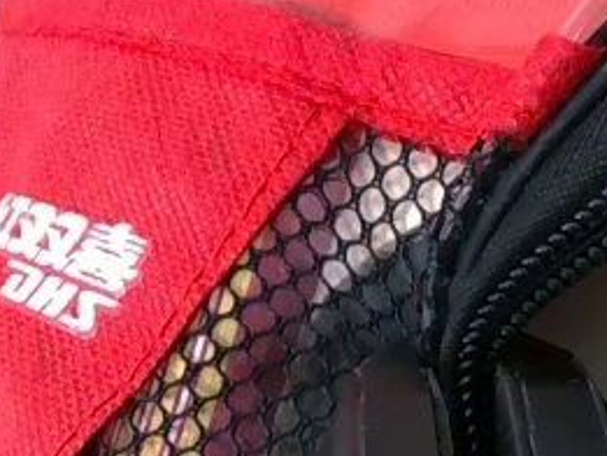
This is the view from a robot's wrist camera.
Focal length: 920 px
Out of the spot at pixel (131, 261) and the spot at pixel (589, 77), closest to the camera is the spot at pixel (589, 77).
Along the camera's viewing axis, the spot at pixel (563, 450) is 0.069 m out.
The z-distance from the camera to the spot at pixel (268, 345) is 0.101 m.
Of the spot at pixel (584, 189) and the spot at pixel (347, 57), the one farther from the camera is the spot at pixel (347, 57).
